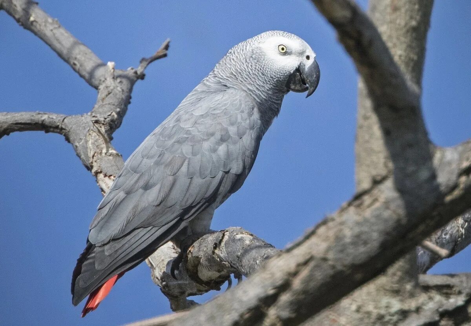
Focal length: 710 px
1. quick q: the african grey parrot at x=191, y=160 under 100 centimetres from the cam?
Yes
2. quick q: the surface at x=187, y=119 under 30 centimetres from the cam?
No
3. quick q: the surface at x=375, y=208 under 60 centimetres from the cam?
Yes
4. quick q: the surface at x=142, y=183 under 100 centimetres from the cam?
Yes
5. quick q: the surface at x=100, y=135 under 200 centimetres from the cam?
Yes
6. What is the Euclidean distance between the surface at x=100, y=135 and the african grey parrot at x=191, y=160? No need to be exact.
Approximately 11 centimetres
